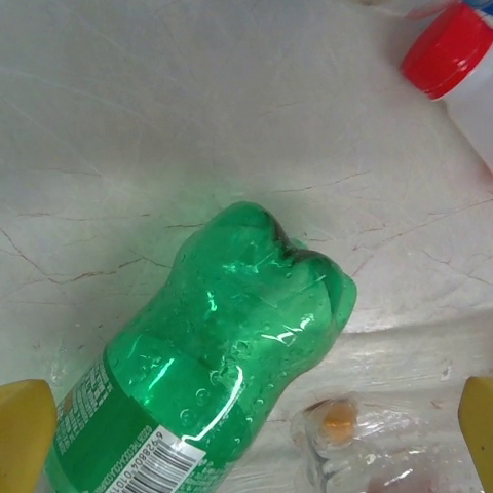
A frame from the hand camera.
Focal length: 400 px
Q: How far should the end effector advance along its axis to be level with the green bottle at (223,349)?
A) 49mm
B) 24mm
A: B)
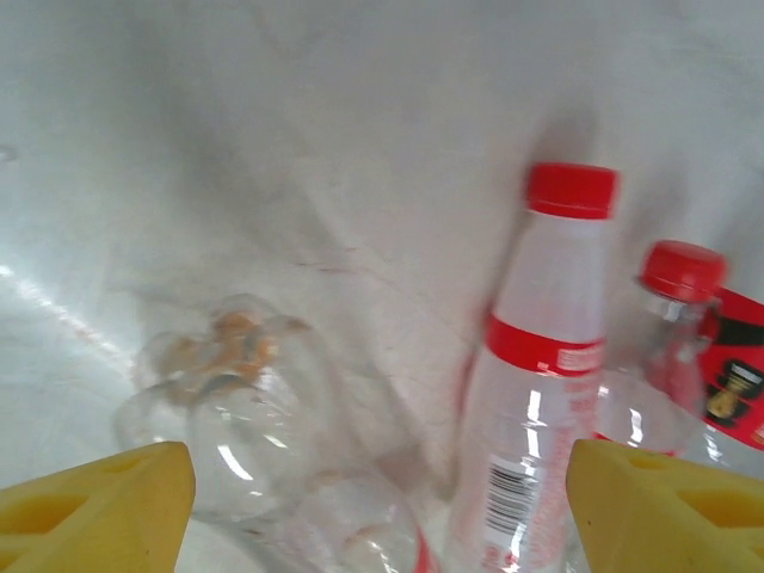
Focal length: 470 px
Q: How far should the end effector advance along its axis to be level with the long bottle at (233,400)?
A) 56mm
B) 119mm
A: A)
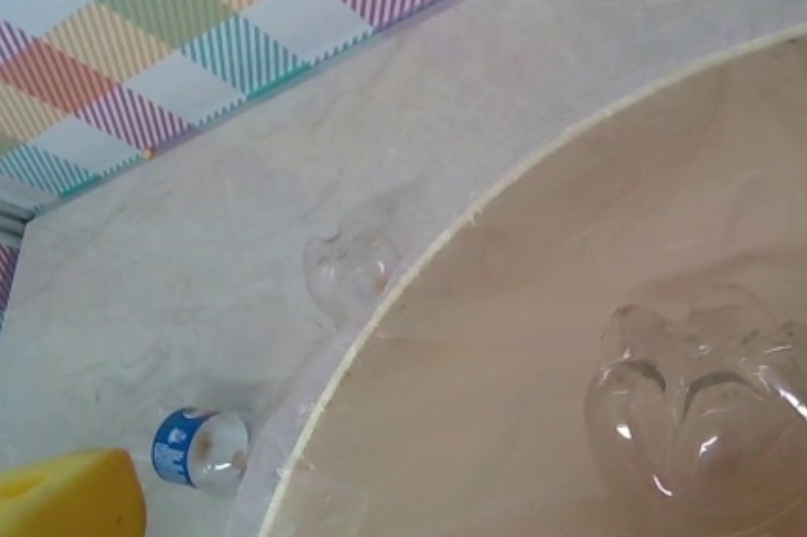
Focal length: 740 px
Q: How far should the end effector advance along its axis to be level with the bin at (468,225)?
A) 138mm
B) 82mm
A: B)
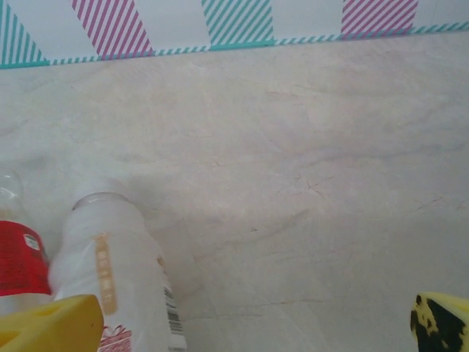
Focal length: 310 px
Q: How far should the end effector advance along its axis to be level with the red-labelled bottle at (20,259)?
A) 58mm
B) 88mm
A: B)
